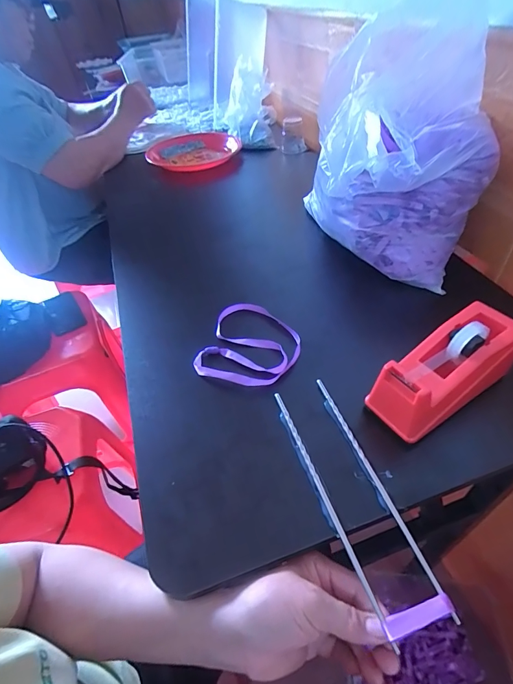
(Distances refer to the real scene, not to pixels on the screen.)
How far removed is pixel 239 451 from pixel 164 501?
79 millimetres

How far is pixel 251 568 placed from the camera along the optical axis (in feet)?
0.94

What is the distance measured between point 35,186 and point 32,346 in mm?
410

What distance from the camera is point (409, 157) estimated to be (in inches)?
15.50

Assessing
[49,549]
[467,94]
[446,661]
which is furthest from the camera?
[446,661]

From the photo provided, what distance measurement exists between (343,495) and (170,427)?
178 millimetres

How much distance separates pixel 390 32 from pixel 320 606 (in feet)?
2.18

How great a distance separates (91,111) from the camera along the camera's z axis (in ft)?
4.13

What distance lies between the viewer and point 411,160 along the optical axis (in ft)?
1.30

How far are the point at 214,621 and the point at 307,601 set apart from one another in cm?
6.9

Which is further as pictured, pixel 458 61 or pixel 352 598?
pixel 458 61

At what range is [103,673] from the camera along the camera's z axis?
357 millimetres

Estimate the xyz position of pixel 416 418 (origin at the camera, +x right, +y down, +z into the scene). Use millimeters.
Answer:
(141, 68, 328)

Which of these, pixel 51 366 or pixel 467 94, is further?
pixel 51 366

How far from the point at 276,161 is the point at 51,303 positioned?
2.307 ft

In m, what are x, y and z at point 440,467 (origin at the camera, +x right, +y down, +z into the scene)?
(0.168, 0.115, 0.340)

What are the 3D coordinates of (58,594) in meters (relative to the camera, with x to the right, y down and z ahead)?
(-0.163, 0.209, 0.306)

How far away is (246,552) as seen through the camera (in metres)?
0.30

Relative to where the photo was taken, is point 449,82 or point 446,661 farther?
point 446,661

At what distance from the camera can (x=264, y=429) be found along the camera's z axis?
14.47 inches

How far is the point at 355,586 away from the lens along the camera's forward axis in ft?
0.95

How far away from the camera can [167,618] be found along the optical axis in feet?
0.93

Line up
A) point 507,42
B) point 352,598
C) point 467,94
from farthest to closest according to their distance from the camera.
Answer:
1. point 467,94
2. point 507,42
3. point 352,598
